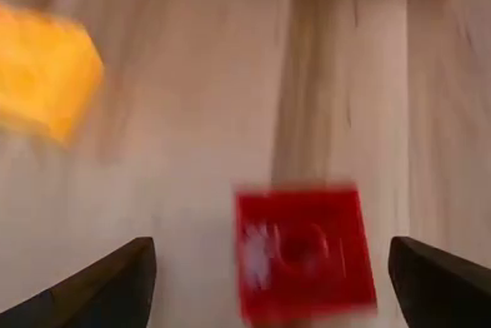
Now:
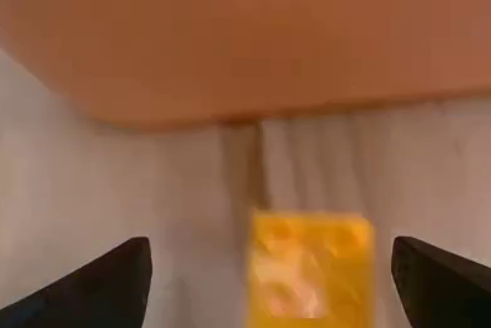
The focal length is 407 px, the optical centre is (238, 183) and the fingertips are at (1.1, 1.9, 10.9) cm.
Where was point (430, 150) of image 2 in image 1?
[200, 16]
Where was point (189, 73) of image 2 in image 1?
out of view
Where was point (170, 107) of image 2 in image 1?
out of view
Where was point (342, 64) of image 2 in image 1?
out of view
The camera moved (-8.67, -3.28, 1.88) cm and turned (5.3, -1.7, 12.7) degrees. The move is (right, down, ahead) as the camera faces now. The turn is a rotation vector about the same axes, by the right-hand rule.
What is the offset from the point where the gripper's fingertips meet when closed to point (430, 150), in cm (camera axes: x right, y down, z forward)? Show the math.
Match in image 1: (200, 16)
Lens distortion: small
With the camera's turn undone = (200, 16) rotated by (-5.3, 1.7, -12.7) degrees = (183, 69)
Disparity in x = 183 - 430 = -247 px
Pixels from centre = 183 - 238 = -55 px
Depth = (focal length * move right - pixels from centre * move ahead) / disparity = (407 * (-8.67) - (-55) * 1.88) / (-247) = (-3528.69 - (-103.4)) / (-247) = -3425.29 / (-247) = 13.9 cm
Right of the camera = (x - centre x) * depth / focal length = (430 - 238) * 13.9 / 407 = 6.6 cm
Down from the camera = (y - centre y) * depth / focal length = (150 - 183) * 13.9 / 407 = -1.1 cm
Offset = (right, down, depth) - fingertips = (6.6, -1.1, 13.9) - (1.1, 1.9, 10.9) = (5.5, -3.0, 3.0) cm
Between the fingers? no
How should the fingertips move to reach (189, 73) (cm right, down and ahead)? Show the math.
Match in image 1: out of view, so can't triangulate
Depth: about 11.8 cm
Right of the camera = (x - centre x) * depth / focal length = (189 - 238) * 11.8 / 407 = -1.4 cm
Down from the camera = (y - centre y) * depth / focal length = (73 - 183) * 11.8 / 407 = -3.2 cm
Offset = (right, down, depth) - fingertips = (-1.4, -3.2, 11.8) - (1.1, 1.9, 10.9) = (-2.5, -5.1, 0.9) cm
Between the fingers? no
